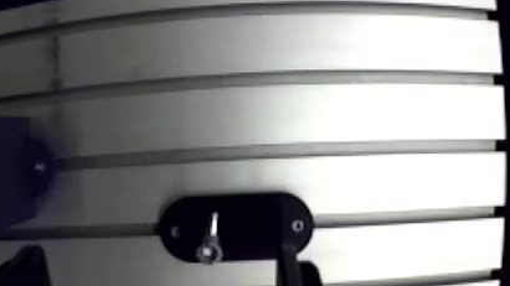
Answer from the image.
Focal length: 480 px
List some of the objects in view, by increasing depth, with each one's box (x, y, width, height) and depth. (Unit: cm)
- metal bolt: [196, 212, 27, 53], 28.2 cm
- black oval plate: [158, 192, 156, 70], 31.0 cm

